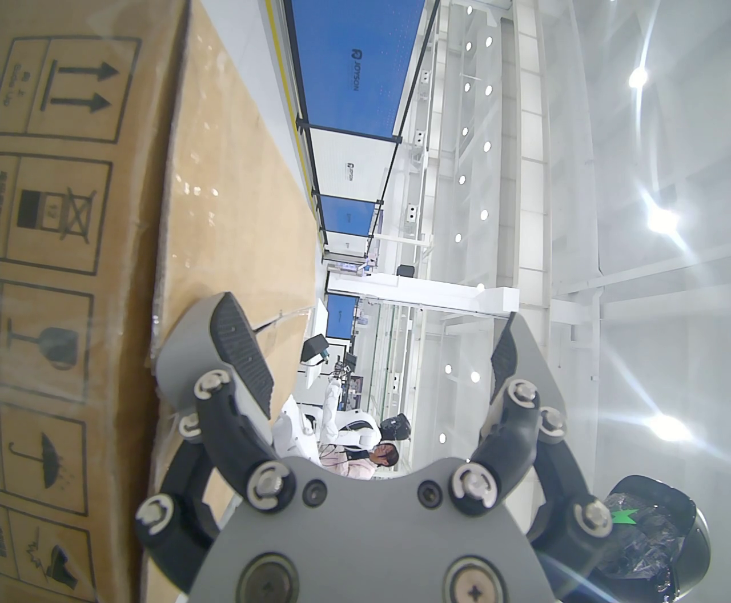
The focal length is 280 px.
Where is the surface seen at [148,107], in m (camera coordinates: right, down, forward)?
(-0.065, -0.056, 0.074)

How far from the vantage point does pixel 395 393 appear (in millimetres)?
6827

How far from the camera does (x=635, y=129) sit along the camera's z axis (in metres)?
3.38

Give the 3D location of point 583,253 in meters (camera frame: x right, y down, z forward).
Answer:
(3.416, -0.788, 4.304)

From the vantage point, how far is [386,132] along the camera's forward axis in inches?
111.37

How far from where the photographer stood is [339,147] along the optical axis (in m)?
3.10

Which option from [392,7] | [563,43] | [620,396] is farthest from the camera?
[563,43]

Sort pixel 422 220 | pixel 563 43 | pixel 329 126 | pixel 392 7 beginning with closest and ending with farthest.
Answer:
pixel 392 7 < pixel 329 126 < pixel 563 43 < pixel 422 220

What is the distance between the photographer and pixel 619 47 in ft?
11.19

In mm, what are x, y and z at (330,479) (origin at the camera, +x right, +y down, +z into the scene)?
(-10, 42, 64)

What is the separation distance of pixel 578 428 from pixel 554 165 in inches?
180.95

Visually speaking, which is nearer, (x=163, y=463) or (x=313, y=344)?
(x=163, y=463)

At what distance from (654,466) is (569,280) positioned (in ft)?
9.48

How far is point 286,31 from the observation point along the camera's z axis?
2.01 m

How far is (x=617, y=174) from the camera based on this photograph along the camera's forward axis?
3714 millimetres

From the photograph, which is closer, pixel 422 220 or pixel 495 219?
pixel 495 219

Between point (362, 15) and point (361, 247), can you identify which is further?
point (361, 247)

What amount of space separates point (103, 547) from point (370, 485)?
95mm

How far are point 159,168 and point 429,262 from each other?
7.01 metres

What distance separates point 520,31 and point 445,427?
840.7 cm

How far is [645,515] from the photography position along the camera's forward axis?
15.36 inches

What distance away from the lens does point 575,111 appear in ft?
14.21

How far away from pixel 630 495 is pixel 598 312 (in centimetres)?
472.0
